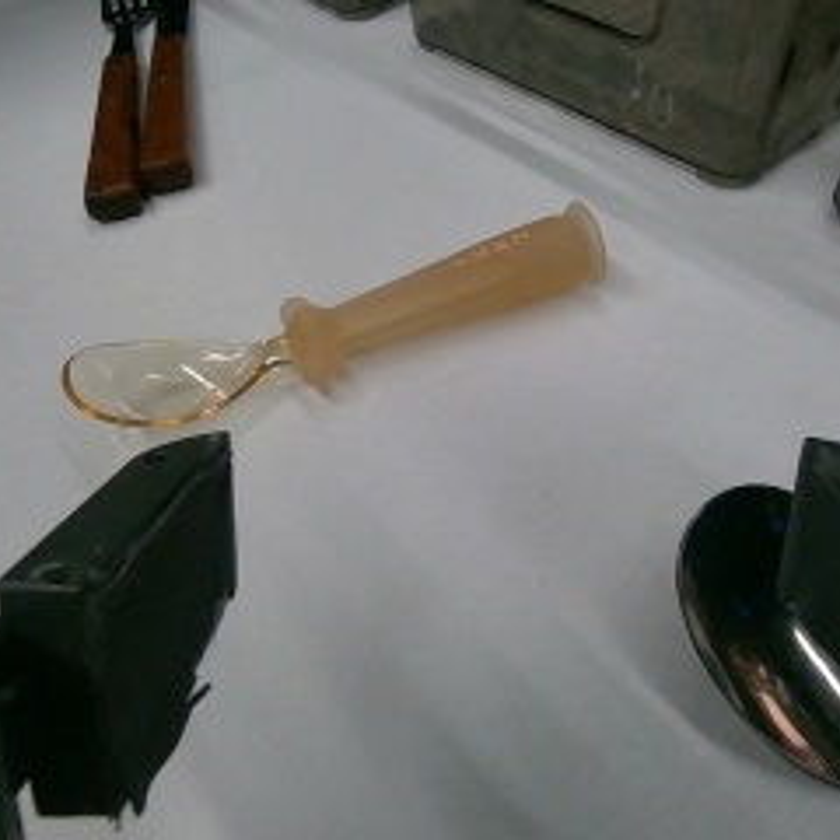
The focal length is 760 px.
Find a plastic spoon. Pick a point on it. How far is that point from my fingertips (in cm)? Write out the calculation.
Where the fingertips would meet: pixel (493, 465), depth ≈ 11.2 cm
Plastic spoon: pixel (159, 379), depth ≈ 18.6 cm
Ahead = object depth - fingertip depth = 18.6 - 11.2 = 7.4 cm
Right of the fingertips ≈ -7.6 cm
Down from the fingertips ≈ -1.6 cm
Distance = sqrt(ahead^2 + right^2 + down^2) = sqrt(7.4^2 + (-7.6)^2 + (-1.6)^2) = 10.7 cm
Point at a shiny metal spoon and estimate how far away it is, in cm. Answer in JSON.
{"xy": [785, 691], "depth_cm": 11.2}
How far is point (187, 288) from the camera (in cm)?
21.0
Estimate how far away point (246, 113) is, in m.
0.269
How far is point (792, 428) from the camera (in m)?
0.160
